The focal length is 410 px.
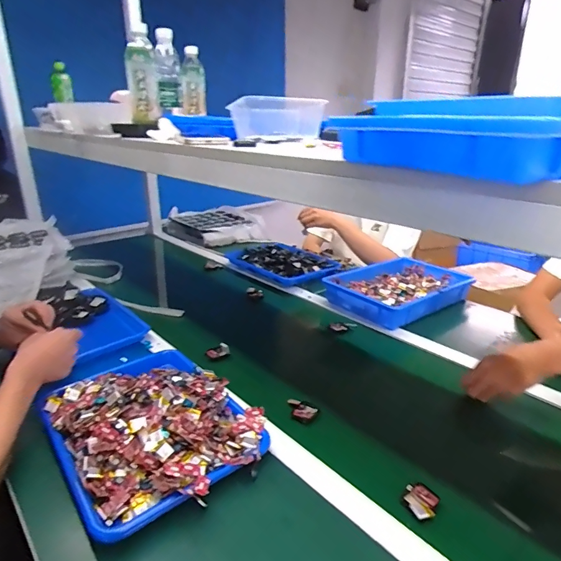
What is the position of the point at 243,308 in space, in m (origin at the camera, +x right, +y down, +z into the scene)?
(-0.119, 0.091, 1.323)

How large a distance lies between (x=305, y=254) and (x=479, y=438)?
2.333 ft

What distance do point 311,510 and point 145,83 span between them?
0.835 m

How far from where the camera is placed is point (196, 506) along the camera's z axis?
515 millimetres

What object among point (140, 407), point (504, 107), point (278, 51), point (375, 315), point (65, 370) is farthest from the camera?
point (278, 51)

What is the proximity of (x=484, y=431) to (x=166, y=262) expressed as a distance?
123.1 cm

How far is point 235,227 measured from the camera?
1.551 meters

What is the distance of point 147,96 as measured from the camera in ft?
2.823

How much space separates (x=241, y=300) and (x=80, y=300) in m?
0.472

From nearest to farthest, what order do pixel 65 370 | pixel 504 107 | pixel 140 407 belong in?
pixel 504 107 < pixel 140 407 < pixel 65 370

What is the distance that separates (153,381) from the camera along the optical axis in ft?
2.021

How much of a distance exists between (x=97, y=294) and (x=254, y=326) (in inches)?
19.86

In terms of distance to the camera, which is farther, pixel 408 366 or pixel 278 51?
pixel 278 51

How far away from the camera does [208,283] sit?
133.9 cm

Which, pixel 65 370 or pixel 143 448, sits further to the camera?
pixel 65 370

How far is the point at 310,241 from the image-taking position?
5.005 ft

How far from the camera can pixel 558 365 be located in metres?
0.665

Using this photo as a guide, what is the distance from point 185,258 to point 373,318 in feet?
2.758

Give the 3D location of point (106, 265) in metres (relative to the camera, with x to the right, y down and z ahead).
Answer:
(-0.548, -0.046, 1.303)

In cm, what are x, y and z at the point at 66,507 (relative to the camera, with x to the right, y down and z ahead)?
(-34.0, 36.2, 65.8)

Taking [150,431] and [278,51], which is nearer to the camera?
[150,431]

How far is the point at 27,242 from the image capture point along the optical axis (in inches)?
42.59

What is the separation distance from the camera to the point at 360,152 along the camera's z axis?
399 millimetres
